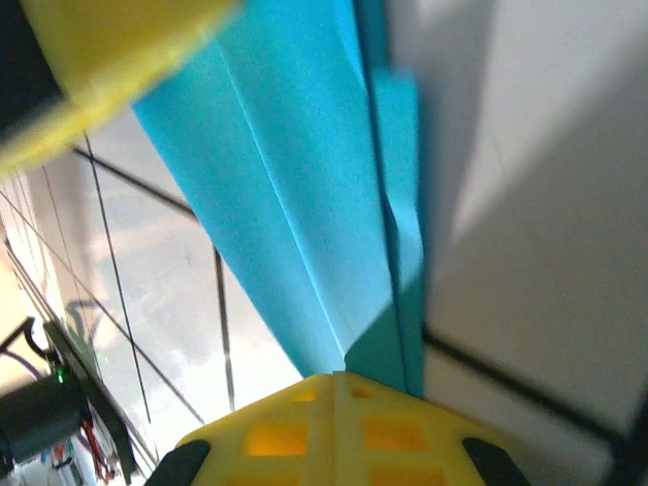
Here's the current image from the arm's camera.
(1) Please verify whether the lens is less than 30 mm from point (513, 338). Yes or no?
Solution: No
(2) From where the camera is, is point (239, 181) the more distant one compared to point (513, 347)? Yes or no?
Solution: Yes
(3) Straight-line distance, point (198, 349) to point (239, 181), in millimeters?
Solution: 83
